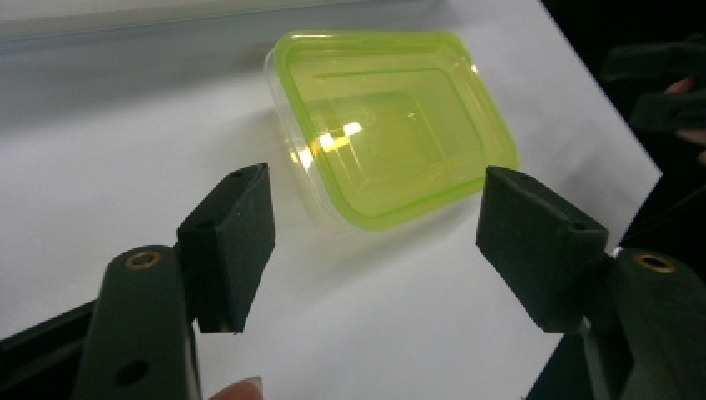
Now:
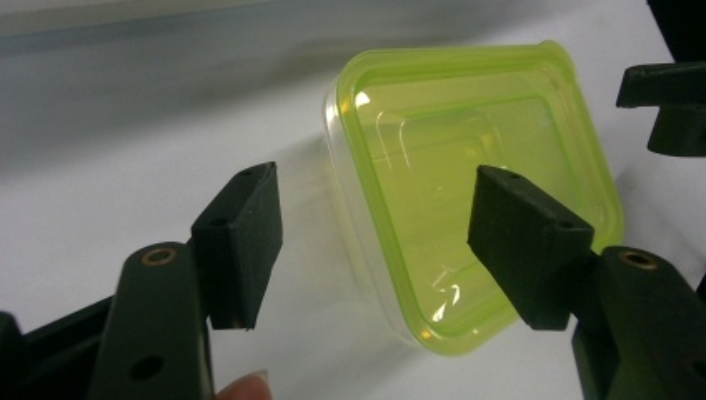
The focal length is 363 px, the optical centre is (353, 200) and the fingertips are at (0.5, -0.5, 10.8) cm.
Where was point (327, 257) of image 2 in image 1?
[283, 193]
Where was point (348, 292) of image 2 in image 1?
[303, 219]
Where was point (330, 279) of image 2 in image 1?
[287, 209]
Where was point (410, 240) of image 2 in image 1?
[347, 180]
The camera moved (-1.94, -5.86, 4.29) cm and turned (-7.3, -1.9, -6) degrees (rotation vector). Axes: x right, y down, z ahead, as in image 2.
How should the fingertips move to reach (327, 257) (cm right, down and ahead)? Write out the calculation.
Same point in image 1: (283, 193)
Lens distortion: small
With the camera's turn undone = (283, 193) rotated by (7.3, 1.9, 6) degrees = (298, 140)
Shift in y = 140 - 257 = -117 px
Pixels from centre = 140 - 200 = -60 px
Depth = (focal length * move down - pixels from centre * move ahead) / shift = (363 * (-5.86) - (-60) * 4.29) / (-117) = (-2127.18 - (-257.4)) / (-117) = -1869.78 / (-117) = 16.0 cm
Right of the camera = (x - centre x) * depth / focal length = (327 - 353) * 16.0 / 363 = -1.1 cm
Down from the camera = (y - centre y) * depth / focal length = (257 - 200) * 16.0 / 363 = 2.5 cm
From the fingertips = (right, down, depth) - fingertips = (-1.1, 2.5, 16.0) - (0.5, -0.5, 10.8) = (-1.6, 3.0, 5.2) cm
Is that point where the fingertips would close? no
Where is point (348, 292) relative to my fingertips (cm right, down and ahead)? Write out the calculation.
Same point in image 1: (303, 219)
Lens distortion: small
With the camera's turn undone = (303, 219) rotated by (7.3, 1.9, 6) degrees = (316, 168)
Shift in y = 168 - 292 = -124 px
Pixels from centre = 168 - 200 = -32 px
Depth = (focal length * move down - pixels from centre * move ahead) / shift = (363 * (-5.86) - (-32) * 4.29) / (-124) = (-2127.18 - (-137.28)) / (-124) = -1989.9 / (-124) = 16.0 cm
Right of the camera = (x - centre x) * depth / focal length = (348 - 353) * 16.0 / 363 = -0.2 cm
Down from the camera = (y - centre y) * depth / focal length = (292 - 200) * 16.0 / 363 = 4.1 cm
From the fingertips = (right, down, depth) - fingertips = (-0.2, 4.1, 16.0) - (0.5, -0.5, 10.8) = (-0.7, 4.6, 5.2) cm
Is that point where the fingertips would close? no
